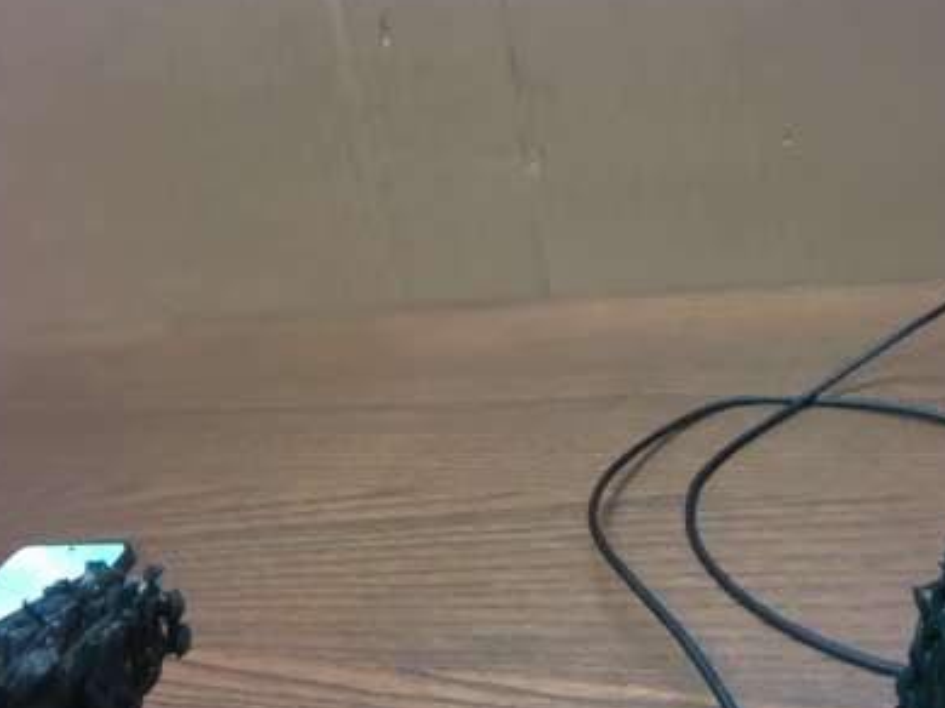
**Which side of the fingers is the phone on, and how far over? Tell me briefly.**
From here, 266 mm left.

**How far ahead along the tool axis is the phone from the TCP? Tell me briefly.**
259 mm ahead.

